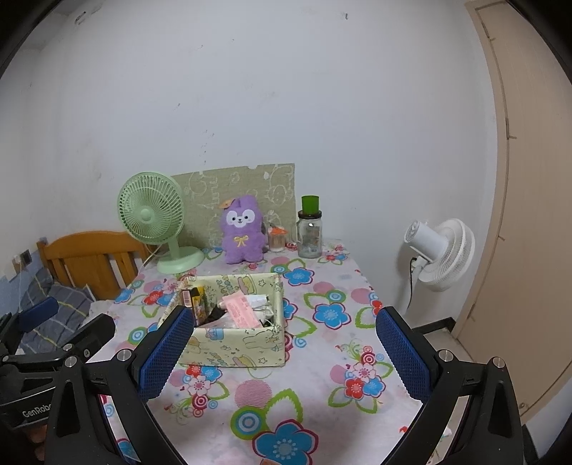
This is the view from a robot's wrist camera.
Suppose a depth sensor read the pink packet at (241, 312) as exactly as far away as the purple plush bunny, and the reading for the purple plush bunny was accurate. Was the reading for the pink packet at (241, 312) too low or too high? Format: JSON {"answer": "too high"}
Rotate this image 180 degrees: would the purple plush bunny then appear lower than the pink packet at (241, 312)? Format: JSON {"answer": "yes"}
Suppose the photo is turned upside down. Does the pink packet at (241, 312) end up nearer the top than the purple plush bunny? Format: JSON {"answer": "yes"}
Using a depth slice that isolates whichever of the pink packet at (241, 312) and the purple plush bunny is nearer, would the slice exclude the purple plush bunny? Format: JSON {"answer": "yes"}
